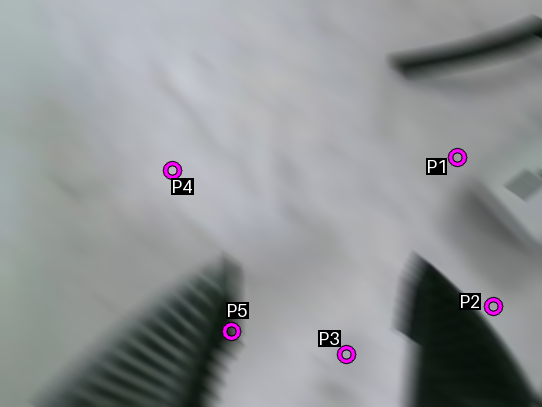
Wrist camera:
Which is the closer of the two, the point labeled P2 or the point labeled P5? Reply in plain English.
The point labeled P5, by the look of it.
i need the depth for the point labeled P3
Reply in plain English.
Approximately 153 mm.
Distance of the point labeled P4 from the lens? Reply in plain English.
Maybe 160 mm.
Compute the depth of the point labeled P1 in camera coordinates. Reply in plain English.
Roughly 142 mm from the viewpoint.
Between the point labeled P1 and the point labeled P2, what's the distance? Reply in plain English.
They're about 41 mm apart.
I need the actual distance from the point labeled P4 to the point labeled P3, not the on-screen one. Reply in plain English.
It comes to 75 mm.
